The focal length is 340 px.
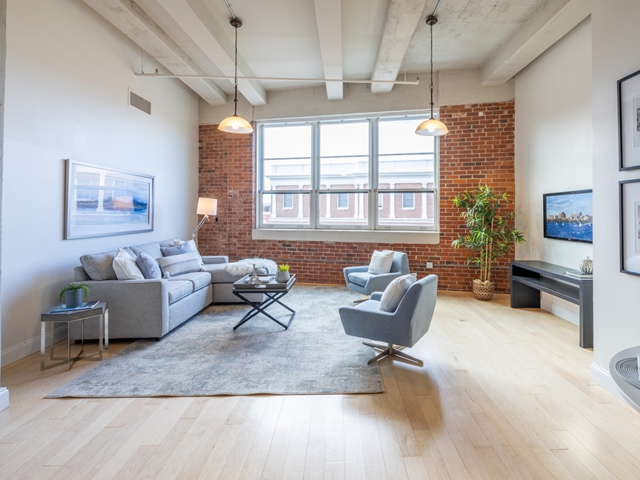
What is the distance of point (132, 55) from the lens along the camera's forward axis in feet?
15.8

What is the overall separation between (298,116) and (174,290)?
4152 mm

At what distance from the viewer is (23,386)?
2672 mm

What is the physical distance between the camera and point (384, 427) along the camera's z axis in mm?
2135

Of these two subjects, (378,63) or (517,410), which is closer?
(517,410)

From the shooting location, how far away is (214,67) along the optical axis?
5.61m

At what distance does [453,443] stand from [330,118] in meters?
5.78

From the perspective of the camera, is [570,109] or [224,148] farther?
[224,148]

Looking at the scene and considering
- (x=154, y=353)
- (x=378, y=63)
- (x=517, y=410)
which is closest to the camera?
(x=517, y=410)

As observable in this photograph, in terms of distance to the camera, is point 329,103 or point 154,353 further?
point 329,103

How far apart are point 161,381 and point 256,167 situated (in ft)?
16.0

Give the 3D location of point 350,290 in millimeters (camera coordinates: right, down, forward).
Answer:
(506, 839, 5654)

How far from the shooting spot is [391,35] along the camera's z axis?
4.17m

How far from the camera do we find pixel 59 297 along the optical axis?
3.19 meters

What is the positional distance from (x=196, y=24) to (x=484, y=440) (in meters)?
4.88

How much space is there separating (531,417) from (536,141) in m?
4.30

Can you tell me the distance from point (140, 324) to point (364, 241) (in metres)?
4.00

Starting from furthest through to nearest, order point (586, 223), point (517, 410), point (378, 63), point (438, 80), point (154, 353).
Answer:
point (438, 80), point (378, 63), point (586, 223), point (154, 353), point (517, 410)

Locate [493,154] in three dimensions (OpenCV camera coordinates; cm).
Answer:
(300, -148, 579)

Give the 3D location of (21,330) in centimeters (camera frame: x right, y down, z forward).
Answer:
(-289, 87, 325)

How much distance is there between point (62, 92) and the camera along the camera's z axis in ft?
12.0

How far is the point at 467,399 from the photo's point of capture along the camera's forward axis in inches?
97.5

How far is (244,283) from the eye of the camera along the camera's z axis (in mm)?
4130
